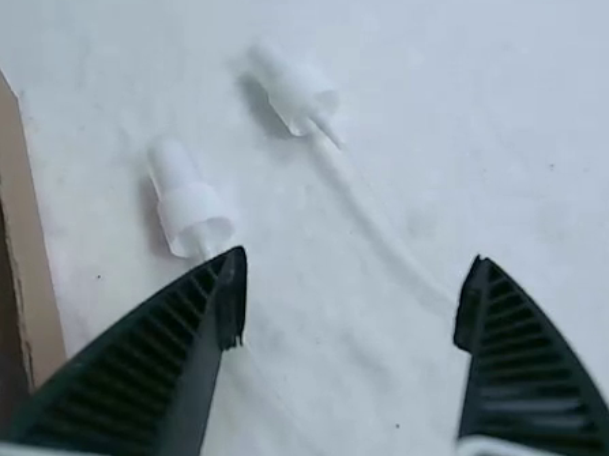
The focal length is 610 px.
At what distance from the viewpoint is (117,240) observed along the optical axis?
0.759ft

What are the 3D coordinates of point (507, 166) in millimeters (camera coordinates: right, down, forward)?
(82, -25, 252)

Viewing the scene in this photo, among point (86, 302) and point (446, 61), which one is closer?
point (86, 302)

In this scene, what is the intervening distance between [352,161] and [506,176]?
0.062 m

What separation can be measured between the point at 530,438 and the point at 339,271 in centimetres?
14.6

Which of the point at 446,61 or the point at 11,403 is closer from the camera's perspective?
the point at 11,403

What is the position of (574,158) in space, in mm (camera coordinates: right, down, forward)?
(110, -29, 255)

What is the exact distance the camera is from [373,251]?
0.772 ft

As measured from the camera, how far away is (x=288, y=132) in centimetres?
25.7

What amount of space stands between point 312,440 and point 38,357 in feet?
0.291

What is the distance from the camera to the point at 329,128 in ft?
0.828

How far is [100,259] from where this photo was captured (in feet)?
0.747

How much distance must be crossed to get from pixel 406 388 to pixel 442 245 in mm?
56

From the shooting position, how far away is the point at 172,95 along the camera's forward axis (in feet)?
0.866

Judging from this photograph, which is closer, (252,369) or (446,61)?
(252,369)

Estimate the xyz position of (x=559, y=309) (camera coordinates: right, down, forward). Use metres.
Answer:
(0.091, 0.029, 0.226)

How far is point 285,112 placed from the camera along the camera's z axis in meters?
0.250

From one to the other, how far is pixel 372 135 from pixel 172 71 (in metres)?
0.094

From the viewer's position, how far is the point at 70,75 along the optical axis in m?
0.267

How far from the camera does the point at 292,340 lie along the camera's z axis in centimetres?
21.8

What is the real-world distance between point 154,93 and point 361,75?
0.092 meters
